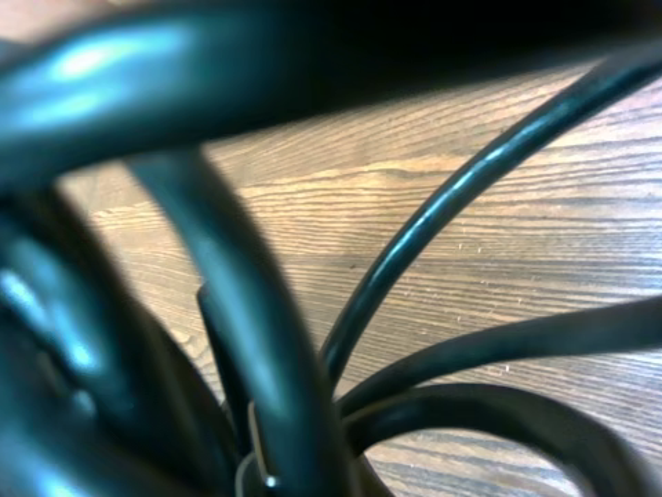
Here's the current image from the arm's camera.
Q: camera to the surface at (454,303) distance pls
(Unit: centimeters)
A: Depth: 28.2 centimeters.
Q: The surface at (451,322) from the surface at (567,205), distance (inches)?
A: approx 3.6 inches
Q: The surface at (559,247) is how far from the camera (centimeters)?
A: It's roughly 25.0 centimeters from the lens.
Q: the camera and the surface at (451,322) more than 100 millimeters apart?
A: yes
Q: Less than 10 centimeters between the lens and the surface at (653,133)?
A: no
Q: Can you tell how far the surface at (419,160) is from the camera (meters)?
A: The camera is 0.325 meters from the surface at (419,160).
